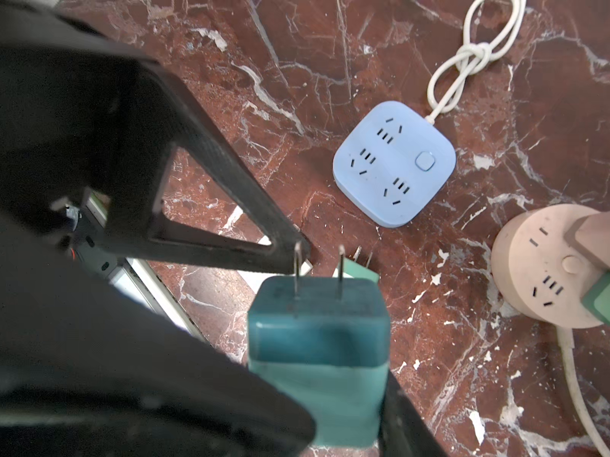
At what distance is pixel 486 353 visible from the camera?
0.244m

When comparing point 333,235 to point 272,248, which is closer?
point 272,248

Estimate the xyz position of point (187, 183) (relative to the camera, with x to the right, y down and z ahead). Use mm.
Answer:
(-140, -50, 312)

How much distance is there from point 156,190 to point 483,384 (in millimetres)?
311

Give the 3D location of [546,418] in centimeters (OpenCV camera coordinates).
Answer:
(22.6, 16.6, 23.1)

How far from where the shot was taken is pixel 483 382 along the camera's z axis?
0.242 m

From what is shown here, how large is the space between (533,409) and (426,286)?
0.461ft

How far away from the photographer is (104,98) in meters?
0.075

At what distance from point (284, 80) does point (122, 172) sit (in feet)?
0.857

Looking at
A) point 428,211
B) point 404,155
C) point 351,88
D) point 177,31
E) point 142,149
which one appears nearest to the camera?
point 142,149

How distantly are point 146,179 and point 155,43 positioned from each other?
1.142 ft

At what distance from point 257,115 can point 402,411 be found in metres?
0.306

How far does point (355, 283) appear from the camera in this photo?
0.274ft

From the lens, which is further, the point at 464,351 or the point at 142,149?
the point at 464,351

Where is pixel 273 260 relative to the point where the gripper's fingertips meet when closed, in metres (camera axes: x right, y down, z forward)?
(-0.015, -0.039, 0.012)

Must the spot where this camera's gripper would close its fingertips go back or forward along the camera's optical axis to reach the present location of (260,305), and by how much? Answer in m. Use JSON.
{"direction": "back", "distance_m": 0.020}

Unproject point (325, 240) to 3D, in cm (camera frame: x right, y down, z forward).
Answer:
(2.2, 1.2, 28.0)

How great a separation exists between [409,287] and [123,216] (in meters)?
0.246

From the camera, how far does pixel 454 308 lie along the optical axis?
0.829ft

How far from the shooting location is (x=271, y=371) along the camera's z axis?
7.2cm

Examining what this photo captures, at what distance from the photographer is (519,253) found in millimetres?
223

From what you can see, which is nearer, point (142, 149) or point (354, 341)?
point (354, 341)

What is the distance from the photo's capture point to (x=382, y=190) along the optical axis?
245mm

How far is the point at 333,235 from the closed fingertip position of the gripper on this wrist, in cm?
19.2

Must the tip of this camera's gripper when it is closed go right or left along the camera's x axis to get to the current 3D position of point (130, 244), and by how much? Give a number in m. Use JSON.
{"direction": "left", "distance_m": 0.071}

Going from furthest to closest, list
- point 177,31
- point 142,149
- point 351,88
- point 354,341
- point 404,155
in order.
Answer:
point 177,31 → point 351,88 → point 404,155 → point 142,149 → point 354,341

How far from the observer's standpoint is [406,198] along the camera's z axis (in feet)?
0.791
